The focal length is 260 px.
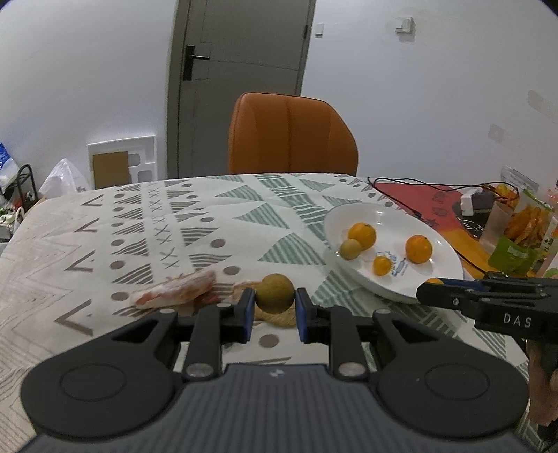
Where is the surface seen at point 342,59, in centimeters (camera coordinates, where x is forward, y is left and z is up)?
(118.7, -37.3, 97.7)

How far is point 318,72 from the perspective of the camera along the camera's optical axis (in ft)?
4.60

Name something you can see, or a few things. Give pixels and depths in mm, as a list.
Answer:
- patterned tablecloth (139, 223): 325 mm
- orange chair (291, 134): 799 mm
- plate (386, 215): 382 mm
- round brownish-green fruit (273, 291): 139 mm

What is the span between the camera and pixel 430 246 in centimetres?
31.9

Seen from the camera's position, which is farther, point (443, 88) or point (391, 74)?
point (391, 74)

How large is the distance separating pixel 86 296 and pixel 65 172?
1.40 m

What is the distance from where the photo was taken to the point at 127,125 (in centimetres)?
129.2

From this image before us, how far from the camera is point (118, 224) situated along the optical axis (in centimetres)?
31.7

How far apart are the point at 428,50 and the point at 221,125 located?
4.193ft

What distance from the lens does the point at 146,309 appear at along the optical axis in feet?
0.70

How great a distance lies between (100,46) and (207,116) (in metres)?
0.87

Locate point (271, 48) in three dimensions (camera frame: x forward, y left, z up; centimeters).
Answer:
(136.5, 3.1, 119.0)

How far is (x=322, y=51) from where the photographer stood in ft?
4.33

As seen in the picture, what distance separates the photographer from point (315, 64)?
4.635ft

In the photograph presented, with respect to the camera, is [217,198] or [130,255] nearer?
[130,255]

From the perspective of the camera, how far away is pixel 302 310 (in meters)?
0.11

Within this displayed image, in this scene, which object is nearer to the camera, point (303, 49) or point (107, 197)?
point (107, 197)

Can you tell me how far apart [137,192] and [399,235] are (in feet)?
1.44
